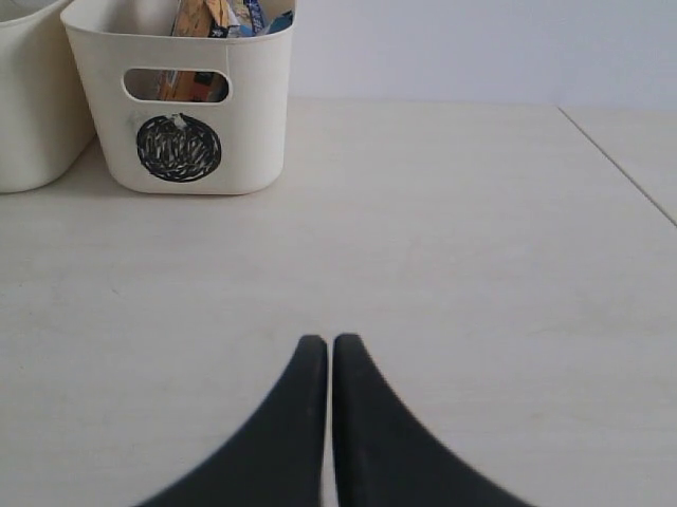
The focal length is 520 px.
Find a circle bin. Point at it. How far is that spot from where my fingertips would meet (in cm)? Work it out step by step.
Where the fingertips would meet: pixel (333, 368), depth ~ 12.0 cm
Circle bin: pixel (263, 126), depth ~ 44.2 cm
Forward = object depth - fingertip depth = 44.2 - 12.0 = 32.2 cm
Right of the fingertips ~ -6.1 cm
Down from the fingertips ~ -12.1 cm
Total distance = sqrt(forward**2 + right**2 + down**2) = sqrt(32.2**2 + (-6.1)**2 + (-12.1)**2) = 34.9 cm
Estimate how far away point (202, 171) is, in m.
0.449
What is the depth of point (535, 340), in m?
0.358
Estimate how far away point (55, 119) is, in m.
0.447
